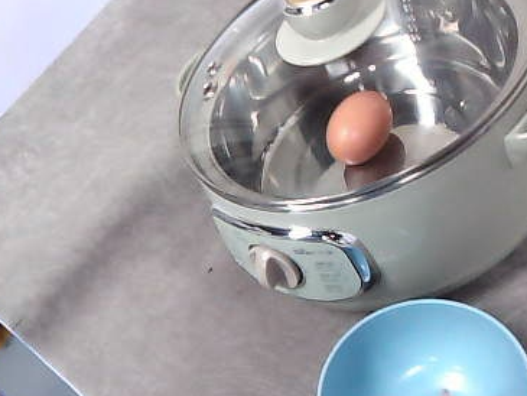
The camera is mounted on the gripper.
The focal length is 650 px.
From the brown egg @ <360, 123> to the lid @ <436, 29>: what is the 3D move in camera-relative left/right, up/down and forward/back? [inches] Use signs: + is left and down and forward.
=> (-2.2, -2.7, +0.3)
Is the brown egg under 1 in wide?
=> no
